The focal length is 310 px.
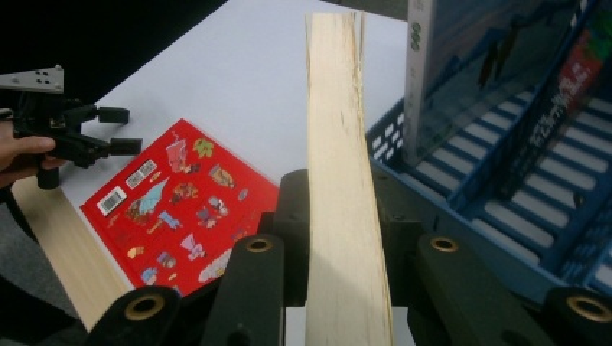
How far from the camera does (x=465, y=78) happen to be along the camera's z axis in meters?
0.270

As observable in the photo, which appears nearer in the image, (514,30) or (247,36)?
(514,30)

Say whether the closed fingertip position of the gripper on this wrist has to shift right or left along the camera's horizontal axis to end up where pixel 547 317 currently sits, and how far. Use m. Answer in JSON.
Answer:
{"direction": "right", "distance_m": 0.035}

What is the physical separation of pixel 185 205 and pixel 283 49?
11.21 inches

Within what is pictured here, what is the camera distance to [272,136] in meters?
0.403

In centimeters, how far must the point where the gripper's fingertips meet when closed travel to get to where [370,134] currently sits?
15.9

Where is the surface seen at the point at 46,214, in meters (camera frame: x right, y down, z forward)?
(-0.371, 0.059, 0.446)

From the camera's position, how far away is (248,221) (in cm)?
33.5

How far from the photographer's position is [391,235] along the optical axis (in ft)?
0.251

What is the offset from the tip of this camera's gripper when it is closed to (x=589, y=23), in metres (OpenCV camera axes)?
(0.134, -0.082, 0.045)

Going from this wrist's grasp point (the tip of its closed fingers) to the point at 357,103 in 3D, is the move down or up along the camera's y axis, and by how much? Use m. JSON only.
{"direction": "up", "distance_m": 0.029}

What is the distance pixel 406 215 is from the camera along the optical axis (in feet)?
0.256

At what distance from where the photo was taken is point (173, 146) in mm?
422

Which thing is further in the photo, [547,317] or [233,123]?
[233,123]

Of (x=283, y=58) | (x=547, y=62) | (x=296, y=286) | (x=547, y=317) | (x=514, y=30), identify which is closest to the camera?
(x=547, y=317)

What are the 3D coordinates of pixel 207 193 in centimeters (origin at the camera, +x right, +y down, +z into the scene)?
(-11.5, 2.4, 36.7)

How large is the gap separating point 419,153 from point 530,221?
0.112 m

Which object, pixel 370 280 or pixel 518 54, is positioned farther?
pixel 518 54

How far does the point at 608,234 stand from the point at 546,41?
0.213 metres

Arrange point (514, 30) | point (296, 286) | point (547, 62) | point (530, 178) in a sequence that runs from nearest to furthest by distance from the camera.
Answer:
point (296, 286)
point (514, 30)
point (530, 178)
point (547, 62)

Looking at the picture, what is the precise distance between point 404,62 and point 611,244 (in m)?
0.304

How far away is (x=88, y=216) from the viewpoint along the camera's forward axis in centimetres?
38.9

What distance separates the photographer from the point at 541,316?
0.189ft

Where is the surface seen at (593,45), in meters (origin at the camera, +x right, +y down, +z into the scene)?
(0.147, -0.065, 0.159)

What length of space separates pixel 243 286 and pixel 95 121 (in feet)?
1.869

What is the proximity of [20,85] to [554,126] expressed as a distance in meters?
0.490

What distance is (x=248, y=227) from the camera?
33.2 centimetres
